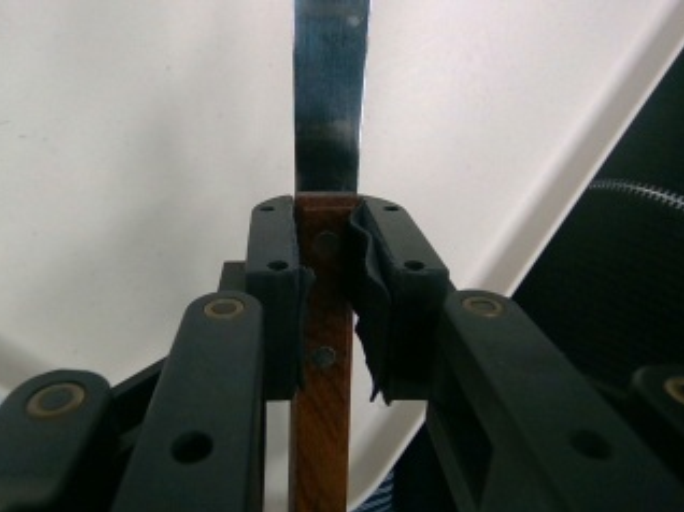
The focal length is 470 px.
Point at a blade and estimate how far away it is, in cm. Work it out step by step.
Location: (334, 74)
Edge pixels: (295, 95), (362, 95)
Size in the image = 362 - 295 = 67 px
True size ≈ 1.3 cm
Distance from the camera = focal length * true size / size in the image = 470 * 1.3 / 67 = 9.1 cm
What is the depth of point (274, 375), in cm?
8.2
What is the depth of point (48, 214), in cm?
12.4
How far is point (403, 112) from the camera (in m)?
0.155
